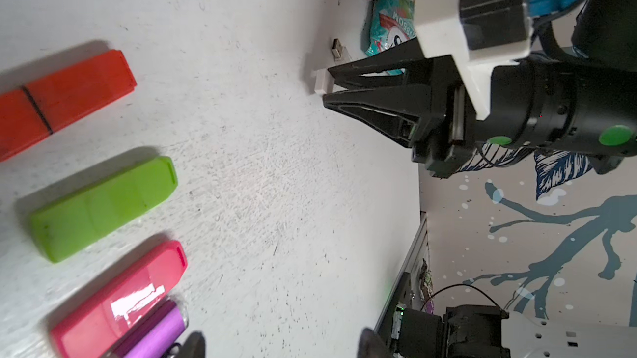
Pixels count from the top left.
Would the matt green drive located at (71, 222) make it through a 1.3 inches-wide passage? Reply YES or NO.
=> YES
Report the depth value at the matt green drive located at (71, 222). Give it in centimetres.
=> ~11.7 centimetres
